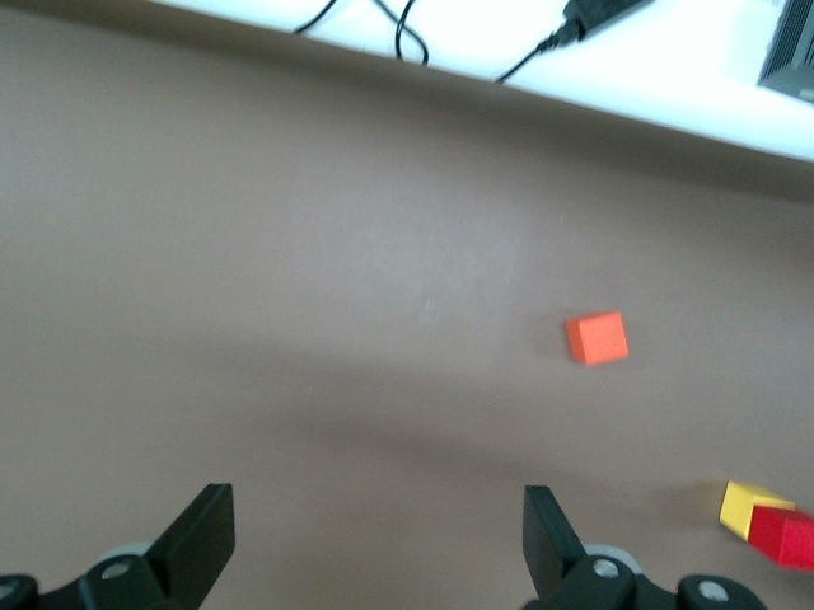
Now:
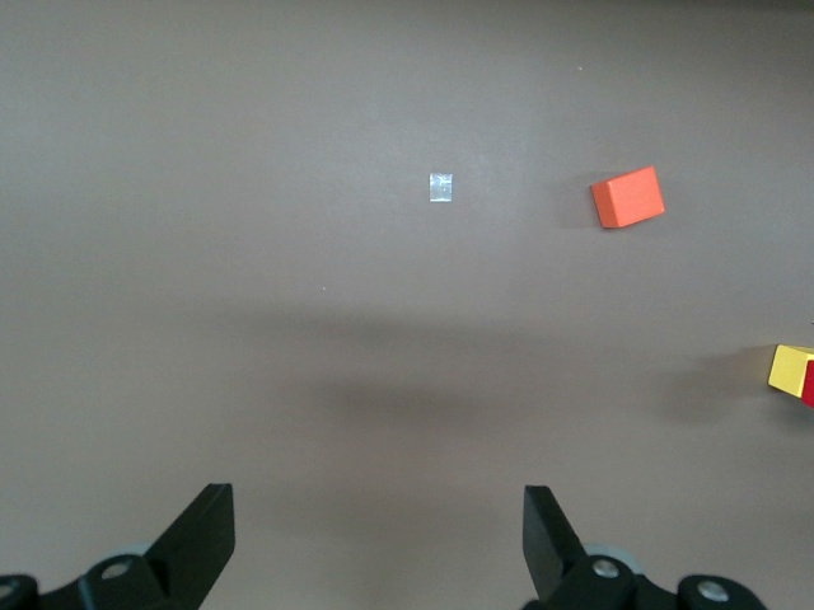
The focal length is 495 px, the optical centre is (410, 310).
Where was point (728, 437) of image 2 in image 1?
[679, 569]
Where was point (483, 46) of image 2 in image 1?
[479, 189]
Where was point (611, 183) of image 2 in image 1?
[582, 322]
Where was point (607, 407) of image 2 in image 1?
hidden
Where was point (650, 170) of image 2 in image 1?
[617, 315]
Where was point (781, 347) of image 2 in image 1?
[731, 485]
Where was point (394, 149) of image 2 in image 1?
[390, 269]
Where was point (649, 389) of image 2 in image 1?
[606, 514]
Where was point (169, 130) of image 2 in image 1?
[186, 228]
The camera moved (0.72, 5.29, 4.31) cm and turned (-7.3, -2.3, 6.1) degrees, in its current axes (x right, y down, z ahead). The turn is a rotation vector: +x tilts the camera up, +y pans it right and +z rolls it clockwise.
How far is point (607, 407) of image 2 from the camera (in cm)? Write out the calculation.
Match in image 1: hidden, so can't triangulate
Estimated depth ≈ 58.1 cm
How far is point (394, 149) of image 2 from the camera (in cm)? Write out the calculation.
Match in image 1: (390, 269)
Lens distortion: small
Without the rotation = (390, 269) rotated by (7.3, 2.3, -6.1) degrees = (402, 206)
Shift in y = 206 - 149 = 57 px
Pixels from centre = 206 - 310 = -104 px
Depth = (focal length * move down - pixels from centre * move ahead) / shift = (495 * 5.29 - (-104) * 4.31) / 57 = (2618.55 - (-448.24)) / 57 = 3066.79 / 57 = 53.8 cm
